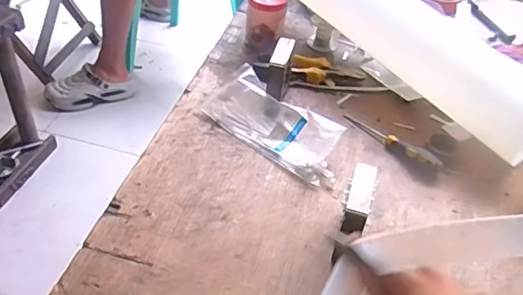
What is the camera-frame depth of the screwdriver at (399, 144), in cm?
63.3
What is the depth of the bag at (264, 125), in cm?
62.8
